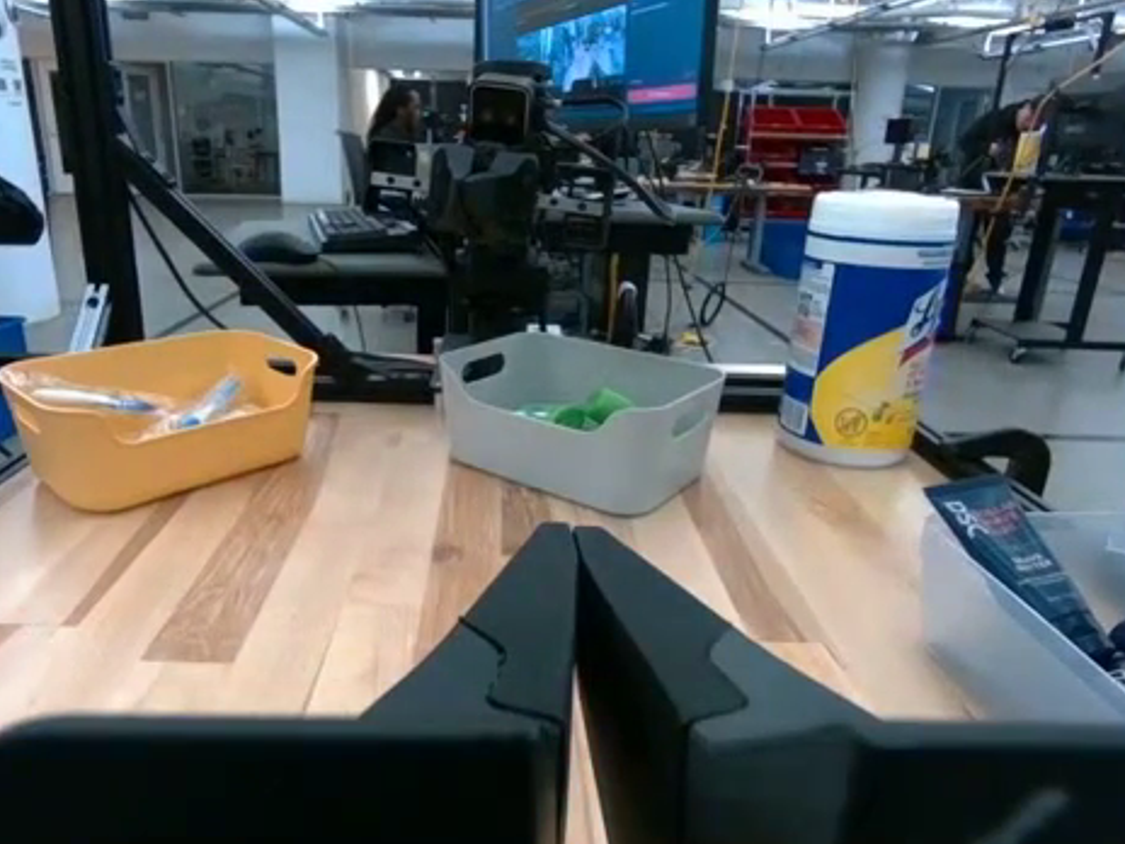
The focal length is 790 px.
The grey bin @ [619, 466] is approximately 8.0 inches in width.
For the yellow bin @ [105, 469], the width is 7.7 inches.
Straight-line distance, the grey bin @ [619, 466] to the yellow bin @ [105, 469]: 13.4 inches.
